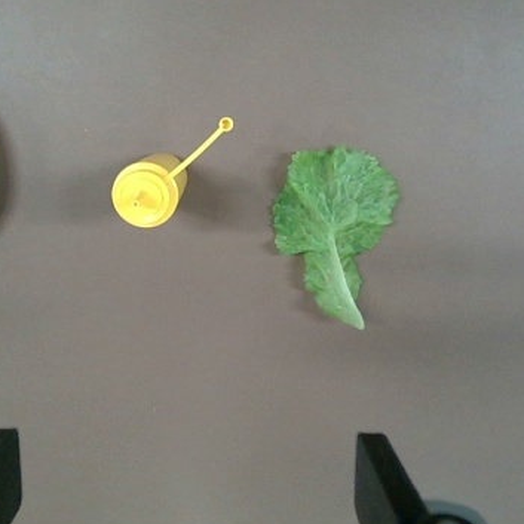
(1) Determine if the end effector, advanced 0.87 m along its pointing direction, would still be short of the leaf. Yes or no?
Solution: no
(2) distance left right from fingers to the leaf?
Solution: right by 0.112 m
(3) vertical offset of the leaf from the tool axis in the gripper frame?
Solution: up by 0.046 m
